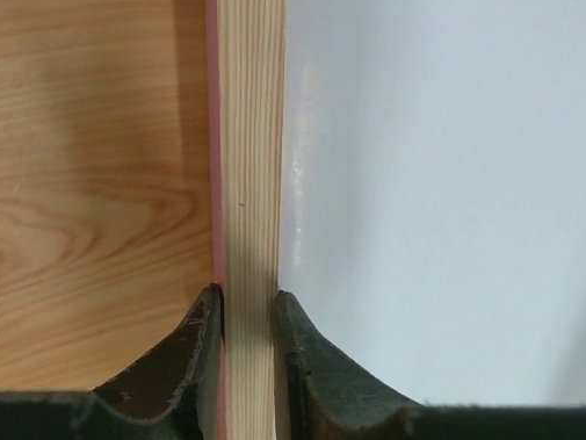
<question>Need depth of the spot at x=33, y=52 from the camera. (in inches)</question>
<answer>Around 4.6 in.</answer>
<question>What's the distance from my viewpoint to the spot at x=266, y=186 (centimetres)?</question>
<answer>Close to 13.1 cm.</answer>
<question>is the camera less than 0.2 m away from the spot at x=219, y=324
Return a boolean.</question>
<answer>True</answer>
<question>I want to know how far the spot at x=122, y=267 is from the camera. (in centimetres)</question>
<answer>It's about 14.4 cm away.</answer>
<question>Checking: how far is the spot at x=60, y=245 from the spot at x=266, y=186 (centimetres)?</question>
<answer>It's about 6.1 cm.</answer>
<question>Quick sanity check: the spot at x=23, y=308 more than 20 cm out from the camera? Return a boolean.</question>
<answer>False</answer>
